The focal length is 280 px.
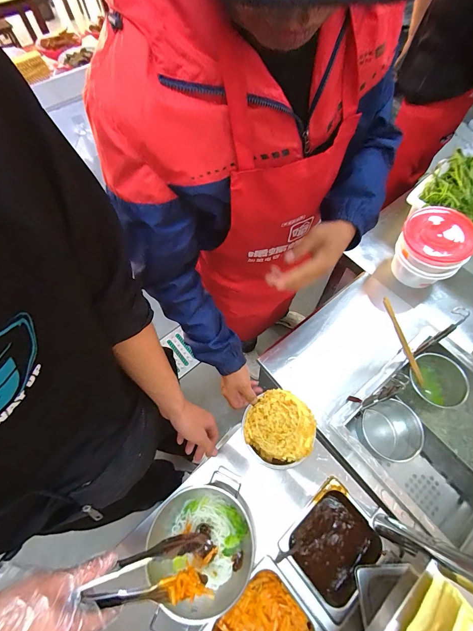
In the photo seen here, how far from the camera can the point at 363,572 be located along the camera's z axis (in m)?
0.518

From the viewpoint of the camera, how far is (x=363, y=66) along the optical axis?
356 mm

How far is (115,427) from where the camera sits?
455 mm

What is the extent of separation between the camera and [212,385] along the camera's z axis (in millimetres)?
1454

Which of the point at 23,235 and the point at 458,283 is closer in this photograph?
the point at 23,235

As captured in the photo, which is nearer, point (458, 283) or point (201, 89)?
point (201, 89)

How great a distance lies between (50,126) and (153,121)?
11.3 cm

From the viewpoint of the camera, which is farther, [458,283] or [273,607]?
[458,283]

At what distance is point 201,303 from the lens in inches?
21.75

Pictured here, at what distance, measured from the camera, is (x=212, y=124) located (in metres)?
0.319

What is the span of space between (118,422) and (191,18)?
0.515 metres

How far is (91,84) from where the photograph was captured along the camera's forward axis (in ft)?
1.020

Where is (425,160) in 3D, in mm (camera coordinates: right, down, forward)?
(718, -585, 1037)

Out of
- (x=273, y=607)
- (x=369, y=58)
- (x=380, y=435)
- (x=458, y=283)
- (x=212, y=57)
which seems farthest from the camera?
(x=458, y=283)

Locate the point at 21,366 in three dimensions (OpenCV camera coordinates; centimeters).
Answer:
(-19.0, 4.6, 26.1)

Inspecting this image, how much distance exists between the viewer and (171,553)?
0.424 metres

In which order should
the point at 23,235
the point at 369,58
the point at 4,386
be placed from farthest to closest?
the point at 369,58
the point at 4,386
the point at 23,235

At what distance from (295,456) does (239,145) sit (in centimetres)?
52.2

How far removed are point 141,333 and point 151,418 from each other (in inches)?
6.85

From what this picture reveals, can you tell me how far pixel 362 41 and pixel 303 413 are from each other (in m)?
0.579

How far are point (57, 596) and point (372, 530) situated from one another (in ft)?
1.716

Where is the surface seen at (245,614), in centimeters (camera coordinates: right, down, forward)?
(1.7, 54.1, 51.4)

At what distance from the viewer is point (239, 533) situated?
53.6 centimetres
